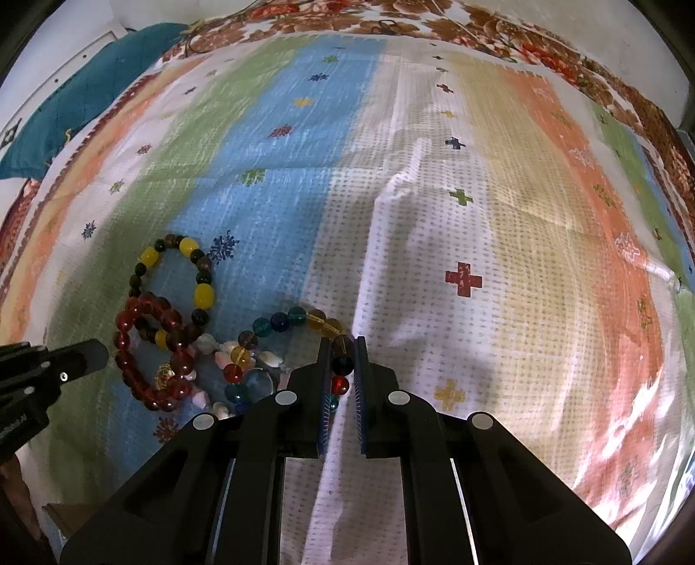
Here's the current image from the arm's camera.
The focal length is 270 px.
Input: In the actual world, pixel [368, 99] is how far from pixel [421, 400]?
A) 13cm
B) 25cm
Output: B) 25cm
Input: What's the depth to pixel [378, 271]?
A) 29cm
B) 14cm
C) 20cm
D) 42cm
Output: B) 14cm
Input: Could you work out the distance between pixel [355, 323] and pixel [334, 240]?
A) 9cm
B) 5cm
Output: B) 5cm
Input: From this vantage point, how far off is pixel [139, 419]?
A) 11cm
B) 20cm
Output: A) 11cm
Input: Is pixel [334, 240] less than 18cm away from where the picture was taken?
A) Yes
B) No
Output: A) Yes
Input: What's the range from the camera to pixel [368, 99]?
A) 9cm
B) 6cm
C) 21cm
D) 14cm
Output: C) 21cm
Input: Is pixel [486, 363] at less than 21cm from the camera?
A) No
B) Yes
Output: B) Yes
